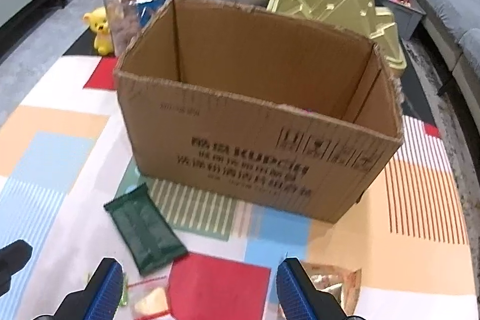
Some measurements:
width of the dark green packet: 47 millimeters
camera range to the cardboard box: 208 millimeters
